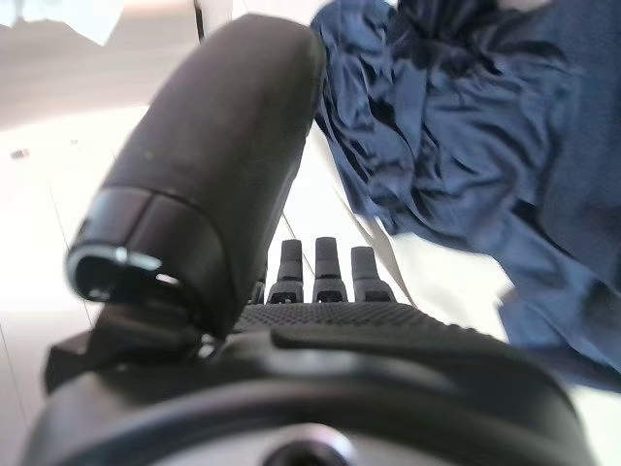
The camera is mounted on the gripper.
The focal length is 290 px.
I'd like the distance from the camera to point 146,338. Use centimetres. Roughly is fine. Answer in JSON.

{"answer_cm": 5}

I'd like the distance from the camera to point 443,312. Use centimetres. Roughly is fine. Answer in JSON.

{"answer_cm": 39}

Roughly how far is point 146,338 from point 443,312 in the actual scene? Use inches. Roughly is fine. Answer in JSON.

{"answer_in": 17}

